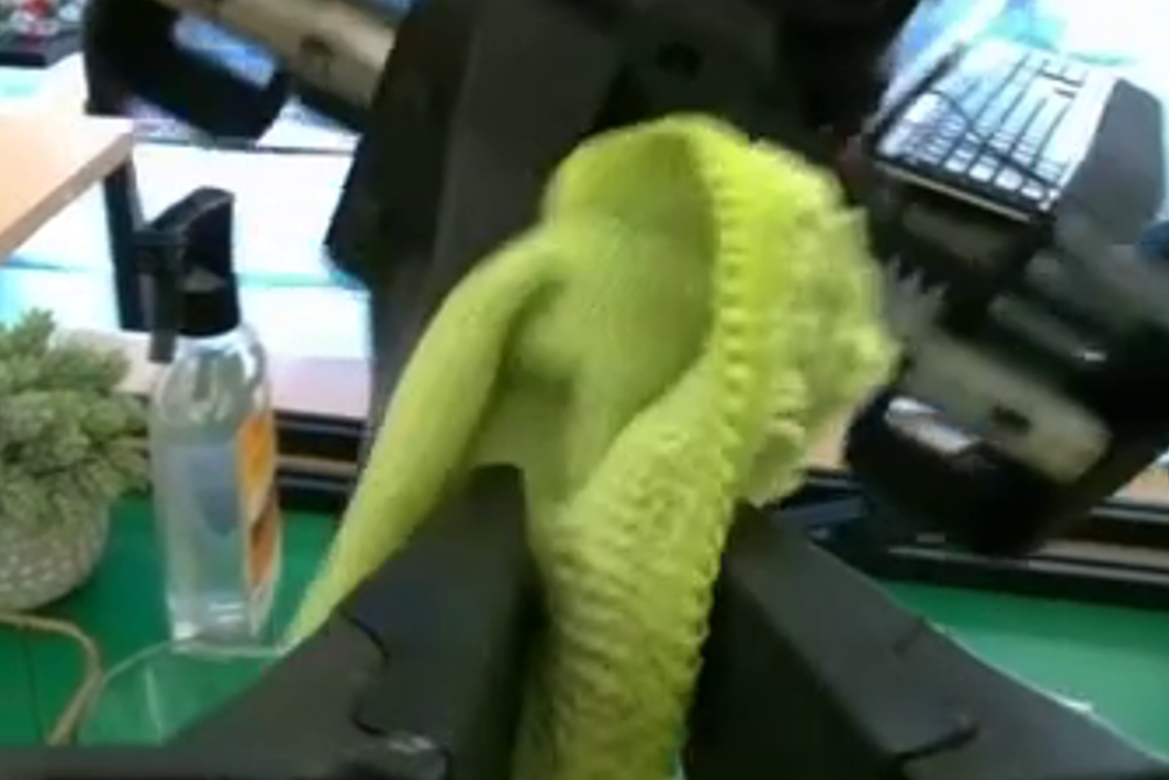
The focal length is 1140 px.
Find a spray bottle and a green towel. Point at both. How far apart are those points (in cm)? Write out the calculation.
Spray bottle: pixel (211, 424), depth ≈ 47.9 cm
Green towel: pixel (638, 362), depth ≈ 10.1 cm
Gap in the image plane ≈ 12.4 cm
Depth gap = 47.9 − 10.1 = 37.8 cm
Total distance = √(gap in the image plane² + depth gap²) = √(12.4² + 37.8²) = 39.8 cm
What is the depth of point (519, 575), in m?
0.083
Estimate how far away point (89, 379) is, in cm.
53.2
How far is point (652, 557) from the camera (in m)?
0.087
